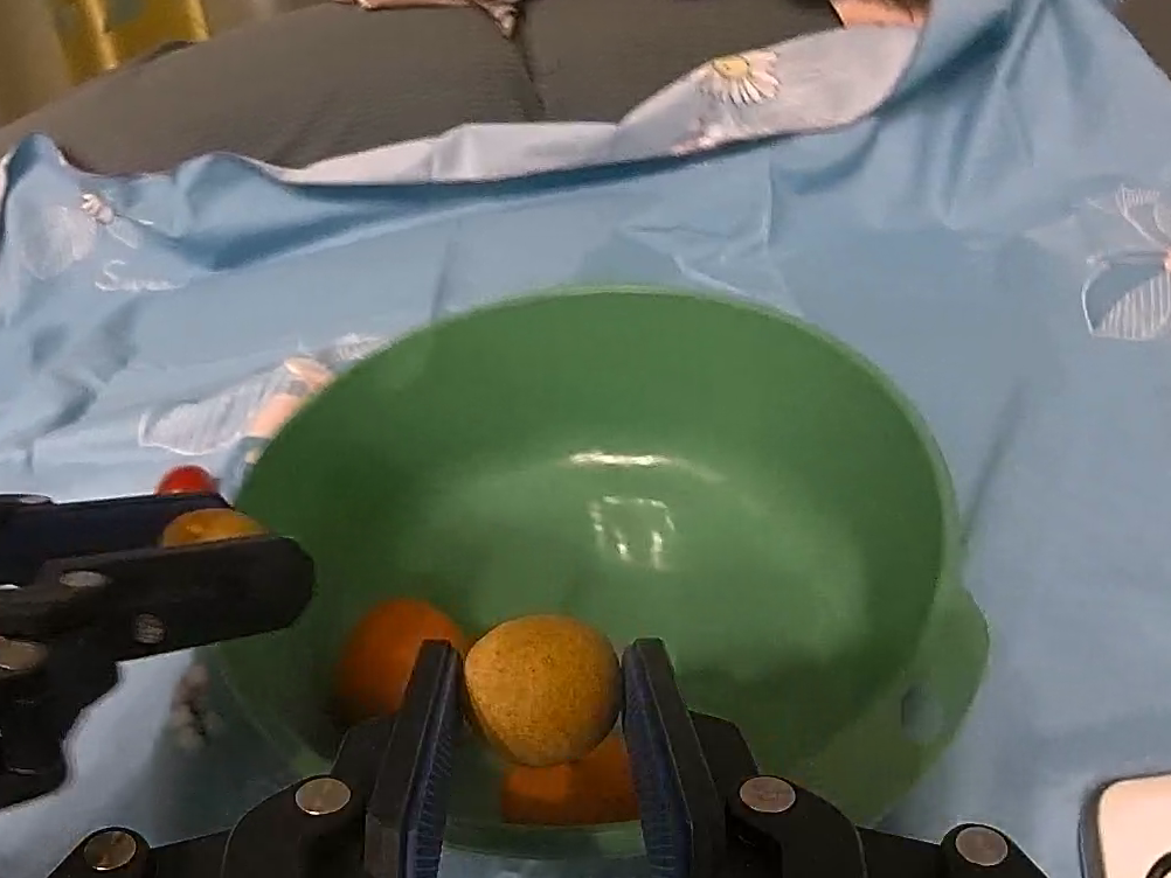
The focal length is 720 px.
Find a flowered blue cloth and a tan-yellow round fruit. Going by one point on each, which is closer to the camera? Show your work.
Flowered blue cloth: at (1101, 305), depth ≈ 35.7 cm
Tan-yellow round fruit: at (542, 678), depth ≈ 10.8 cm
Compare the depths: 10.8 < 35.7
Answer: tan-yellow round fruit
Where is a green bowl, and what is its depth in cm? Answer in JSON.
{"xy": [698, 473], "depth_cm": 27.3}
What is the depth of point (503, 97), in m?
0.546
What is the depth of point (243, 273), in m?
0.550
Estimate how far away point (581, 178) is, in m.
0.537
